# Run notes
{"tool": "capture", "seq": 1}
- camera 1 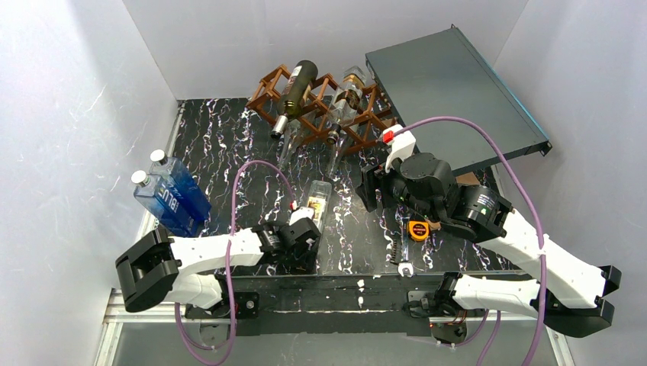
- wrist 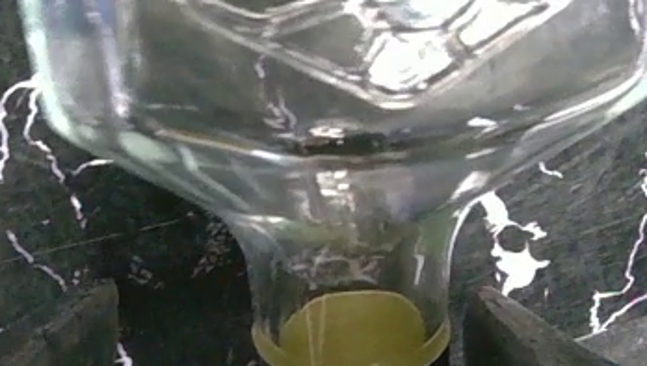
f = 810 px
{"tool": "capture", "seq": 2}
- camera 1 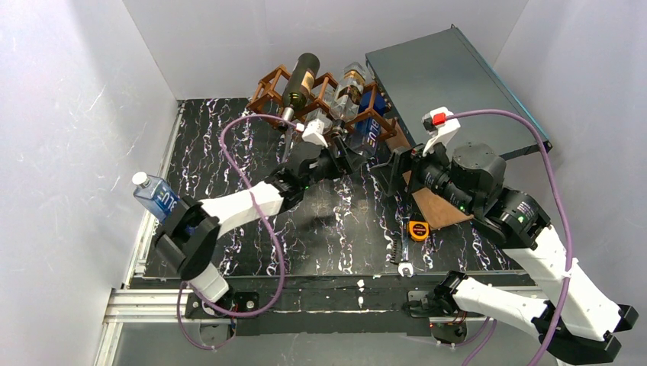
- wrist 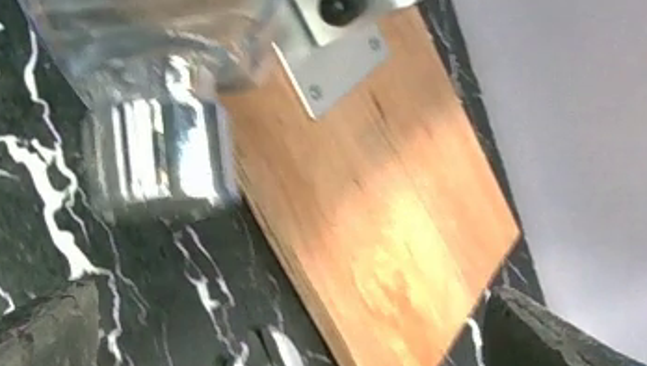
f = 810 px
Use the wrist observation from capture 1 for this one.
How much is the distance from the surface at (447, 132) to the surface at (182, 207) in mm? Around 58 mm, point to point.
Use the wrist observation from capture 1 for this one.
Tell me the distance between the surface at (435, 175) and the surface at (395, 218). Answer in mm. ~8 mm
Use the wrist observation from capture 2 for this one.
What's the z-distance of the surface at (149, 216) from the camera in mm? Roughly 175 mm from the viewpoint.
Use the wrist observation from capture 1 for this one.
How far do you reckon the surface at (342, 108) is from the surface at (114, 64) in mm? About 30 mm, straight-line.
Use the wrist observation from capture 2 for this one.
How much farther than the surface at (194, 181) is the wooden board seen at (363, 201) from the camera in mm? My estimate is 293 mm.
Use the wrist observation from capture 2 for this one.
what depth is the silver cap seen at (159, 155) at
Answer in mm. Depth: 171 mm.
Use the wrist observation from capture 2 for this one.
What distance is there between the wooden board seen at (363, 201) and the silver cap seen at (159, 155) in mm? Approximately 302 mm.
